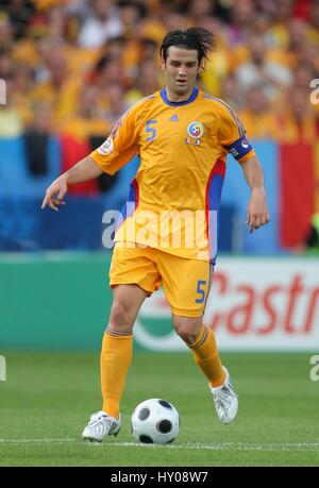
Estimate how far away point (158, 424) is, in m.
7.660
